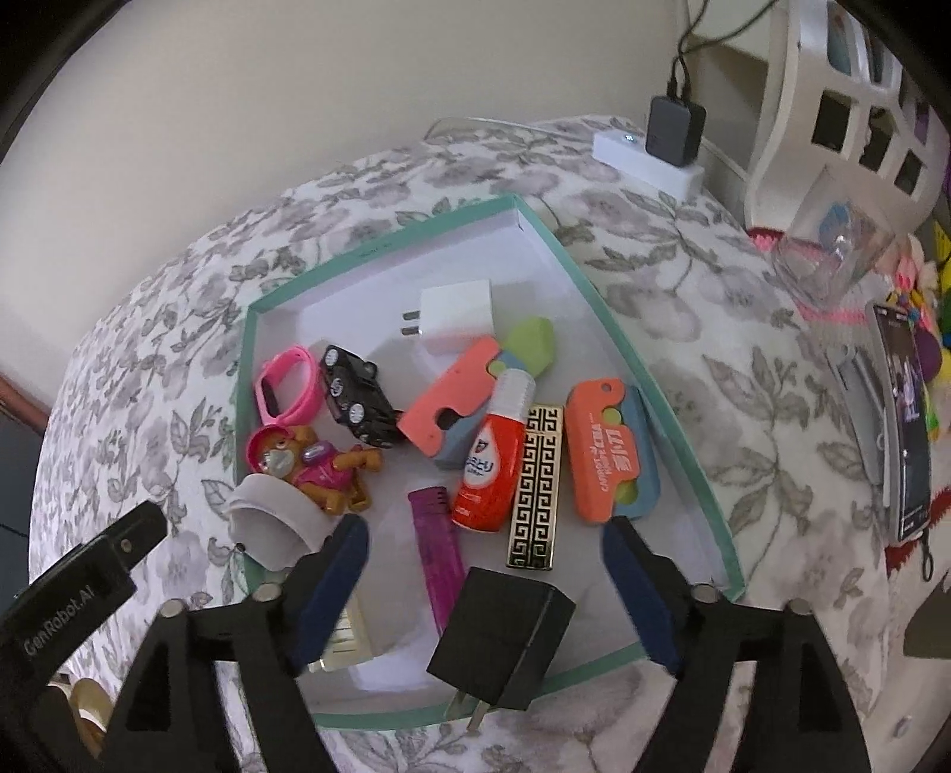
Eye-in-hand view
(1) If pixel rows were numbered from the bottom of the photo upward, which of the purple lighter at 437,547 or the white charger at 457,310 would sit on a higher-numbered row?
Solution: the white charger
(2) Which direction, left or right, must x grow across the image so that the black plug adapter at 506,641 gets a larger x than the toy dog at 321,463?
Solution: right
